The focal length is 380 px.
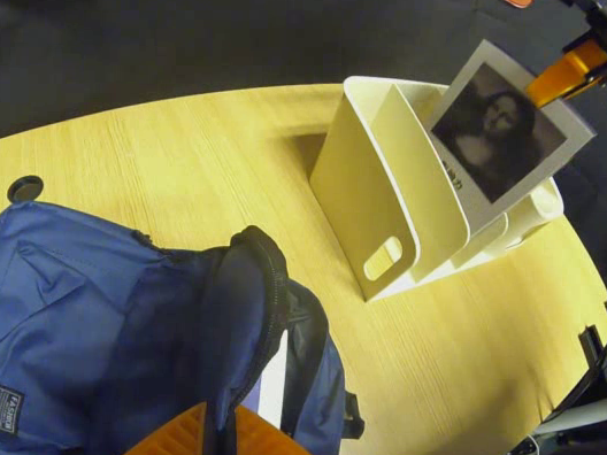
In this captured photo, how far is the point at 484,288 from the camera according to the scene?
0.55 metres

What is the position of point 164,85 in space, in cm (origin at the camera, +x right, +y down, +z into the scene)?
(-21.2, -27.4, 53.7)

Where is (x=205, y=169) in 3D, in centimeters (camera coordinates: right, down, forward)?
(-14.2, -10.0, 52.4)

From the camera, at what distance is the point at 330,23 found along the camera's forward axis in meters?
0.52

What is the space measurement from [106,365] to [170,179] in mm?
328

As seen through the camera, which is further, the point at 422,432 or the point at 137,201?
the point at 137,201

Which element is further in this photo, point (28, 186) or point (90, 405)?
point (28, 186)

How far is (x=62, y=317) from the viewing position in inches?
9.80

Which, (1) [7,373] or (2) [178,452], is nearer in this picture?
(2) [178,452]

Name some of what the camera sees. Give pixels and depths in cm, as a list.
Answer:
- open schoolbag [75, 339]: 24.4 cm

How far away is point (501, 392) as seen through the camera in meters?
0.46

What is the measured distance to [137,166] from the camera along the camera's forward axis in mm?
495

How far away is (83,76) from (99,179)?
7.21 inches

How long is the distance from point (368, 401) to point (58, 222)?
1.352 ft

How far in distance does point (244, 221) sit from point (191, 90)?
0.30 meters

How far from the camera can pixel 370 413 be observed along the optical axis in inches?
15.19

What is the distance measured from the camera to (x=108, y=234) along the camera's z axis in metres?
0.31

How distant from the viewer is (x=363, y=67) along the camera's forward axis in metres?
0.69
